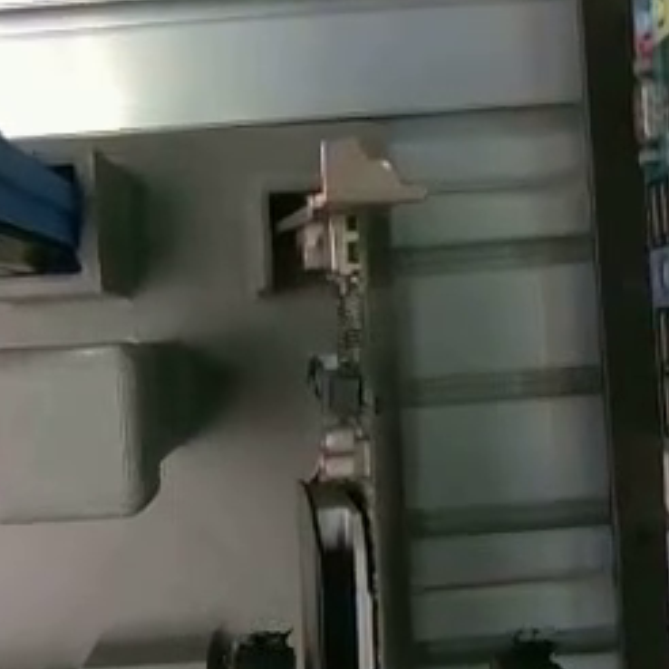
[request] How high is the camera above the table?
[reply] The camera is at 12.7 inches.
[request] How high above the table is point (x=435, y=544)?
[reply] Its height is 0.0 inches.
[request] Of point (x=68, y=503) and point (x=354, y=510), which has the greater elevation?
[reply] Point (x=68, y=503) is higher.
